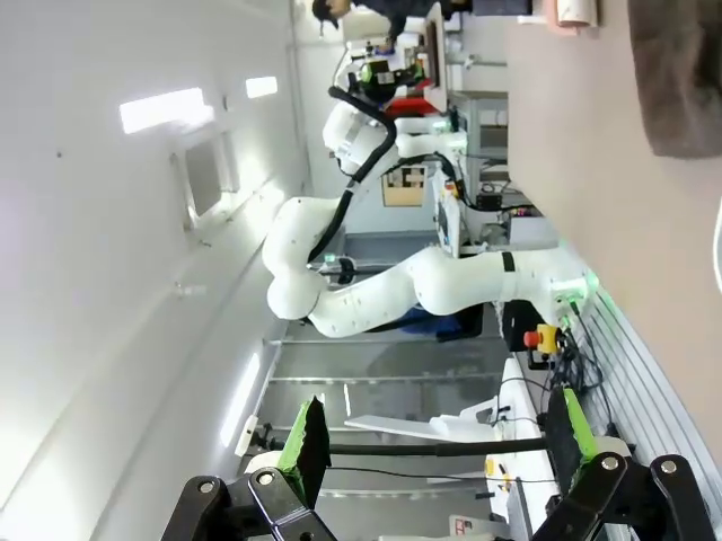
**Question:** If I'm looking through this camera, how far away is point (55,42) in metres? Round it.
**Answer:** About 1.3 m

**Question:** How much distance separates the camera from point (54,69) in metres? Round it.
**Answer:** About 1.4 m

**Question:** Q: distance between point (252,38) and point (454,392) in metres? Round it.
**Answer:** About 4.3 m

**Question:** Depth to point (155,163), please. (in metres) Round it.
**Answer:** About 2.3 m

